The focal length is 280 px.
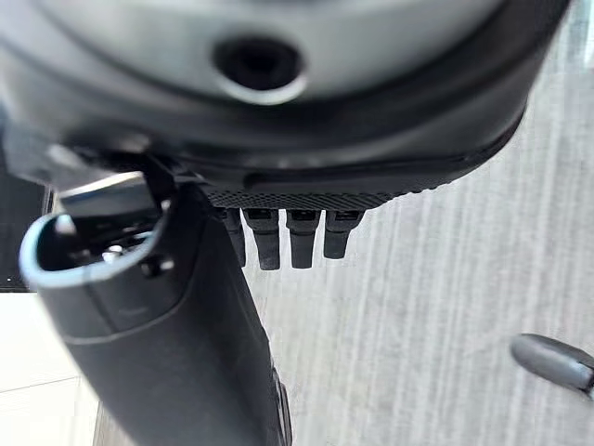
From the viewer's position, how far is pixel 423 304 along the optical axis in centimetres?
54.1

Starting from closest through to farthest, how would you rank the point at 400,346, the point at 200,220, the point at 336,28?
the point at 336,28 < the point at 200,220 < the point at 400,346

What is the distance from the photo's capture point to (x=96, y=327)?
52 millimetres

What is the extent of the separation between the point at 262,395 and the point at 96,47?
3.28 inches

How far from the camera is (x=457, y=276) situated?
51.7 cm

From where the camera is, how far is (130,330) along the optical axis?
2.07 inches

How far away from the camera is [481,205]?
0.51 m

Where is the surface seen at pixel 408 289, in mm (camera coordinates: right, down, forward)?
(227, 115, 558)

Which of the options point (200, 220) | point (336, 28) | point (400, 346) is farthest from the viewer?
point (400, 346)

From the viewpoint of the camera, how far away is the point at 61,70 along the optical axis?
0.04 meters

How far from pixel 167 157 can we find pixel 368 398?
2.160 feet

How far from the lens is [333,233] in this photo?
6.53 inches

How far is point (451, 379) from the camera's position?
50.5 cm

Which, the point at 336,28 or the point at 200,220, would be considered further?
the point at 200,220

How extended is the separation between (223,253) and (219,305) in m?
0.01

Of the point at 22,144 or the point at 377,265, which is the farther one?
the point at 377,265

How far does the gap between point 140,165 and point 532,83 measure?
80 millimetres

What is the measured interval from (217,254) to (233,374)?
29 mm

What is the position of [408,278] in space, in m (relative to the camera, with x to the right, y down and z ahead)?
(0.227, 0.093, 0.559)

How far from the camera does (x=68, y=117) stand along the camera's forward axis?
4.9 cm

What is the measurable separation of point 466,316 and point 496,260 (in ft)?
0.37

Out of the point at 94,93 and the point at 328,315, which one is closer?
the point at 94,93

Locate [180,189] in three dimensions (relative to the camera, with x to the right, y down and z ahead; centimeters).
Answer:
(-2.6, -1.0, 6.3)
